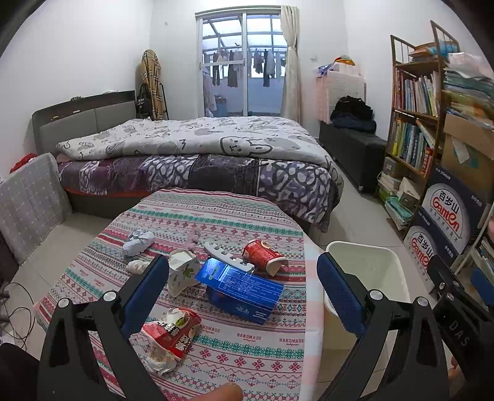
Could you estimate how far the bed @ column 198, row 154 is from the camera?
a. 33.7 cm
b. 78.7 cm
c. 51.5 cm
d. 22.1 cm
b. 78.7 cm
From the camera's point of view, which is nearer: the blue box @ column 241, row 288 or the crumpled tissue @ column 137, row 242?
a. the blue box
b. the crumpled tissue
a. the blue box
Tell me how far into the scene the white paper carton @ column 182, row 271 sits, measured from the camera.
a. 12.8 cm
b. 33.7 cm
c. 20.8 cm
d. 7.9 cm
b. 33.7 cm
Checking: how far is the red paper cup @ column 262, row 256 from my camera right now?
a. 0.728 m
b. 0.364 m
b. 0.364 m
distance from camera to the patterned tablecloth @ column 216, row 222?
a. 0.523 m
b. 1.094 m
a. 0.523 m
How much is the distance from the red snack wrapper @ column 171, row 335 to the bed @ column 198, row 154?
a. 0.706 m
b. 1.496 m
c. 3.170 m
a. 0.706 m
